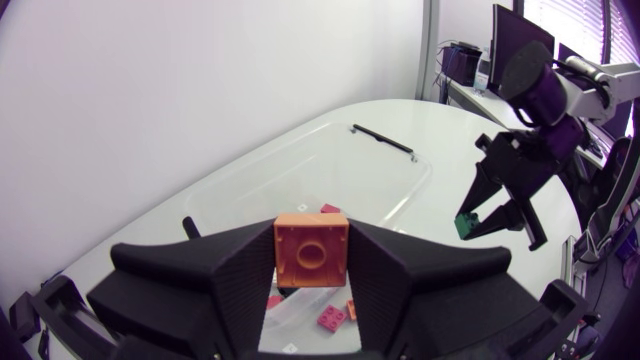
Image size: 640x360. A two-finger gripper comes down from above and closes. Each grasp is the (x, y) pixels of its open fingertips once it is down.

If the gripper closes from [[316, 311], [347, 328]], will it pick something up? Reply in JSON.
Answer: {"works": true}

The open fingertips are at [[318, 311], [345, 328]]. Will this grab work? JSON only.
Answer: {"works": true}

